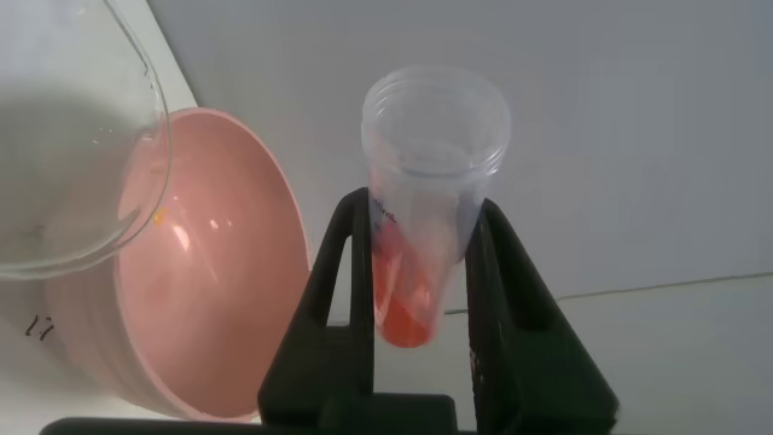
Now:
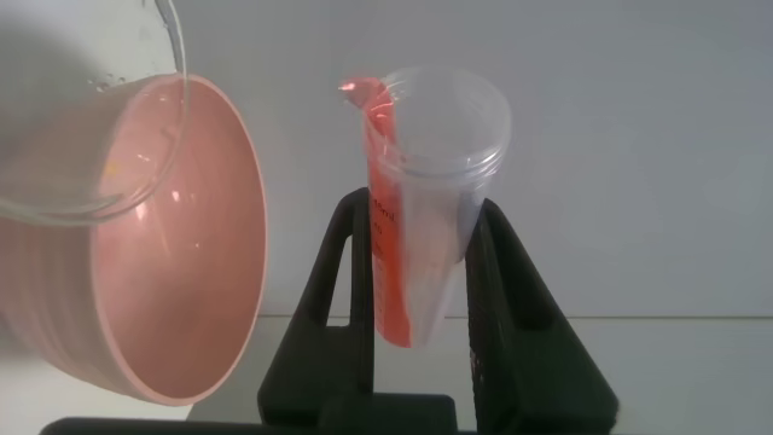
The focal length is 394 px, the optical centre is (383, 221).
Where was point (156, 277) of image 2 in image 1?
[209, 303]
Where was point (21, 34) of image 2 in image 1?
[55, 104]
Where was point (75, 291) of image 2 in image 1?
[111, 329]
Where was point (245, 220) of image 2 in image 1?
[283, 237]
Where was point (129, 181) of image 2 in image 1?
[169, 218]
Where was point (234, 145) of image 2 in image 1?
[259, 166]
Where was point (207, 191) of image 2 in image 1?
[242, 215]
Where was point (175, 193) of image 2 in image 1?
[212, 221]
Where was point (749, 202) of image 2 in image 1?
out of view
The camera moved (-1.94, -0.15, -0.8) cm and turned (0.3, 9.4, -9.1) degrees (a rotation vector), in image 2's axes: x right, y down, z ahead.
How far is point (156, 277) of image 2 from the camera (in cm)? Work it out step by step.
Same point in image 1: (209, 303)
Lens distortion: small
With the camera's turn undone = (209, 303) rotated by (-0.3, -9.4, 9.1) degrees = (112, 276)
Disparity in x = 112 - 156 = -44 px
Pixels from centre = 112 - 383 = -271 px
Depth = (focal length · move right - pixels from centre · move ahead) / disparity = (394 · (-1.94) - (-271) · (-0.8)) / (-44) = (-764.36 - 216.8) / (-44) = -981.16 / (-44) = 22.3 cm
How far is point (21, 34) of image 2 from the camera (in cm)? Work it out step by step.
Same point in image 1: (55, 104)
Lens distortion: small
With the camera's turn undone = (55, 104) rotated by (-0.3, -9.4, 9.1) degrees = (-43, 22)
Disparity in x = -43 - 21 = -64 px
Pixels from centre = -43 - 383 = -426 px
Depth = (focal length · move right - pixels from centre · move ahead) / disparity = (394 · (-1.94) - (-426) · (-0.8)) / (-64) = (-764.36 - 340.8) / (-64) = -1105.16 / (-64) = 17.3 cm
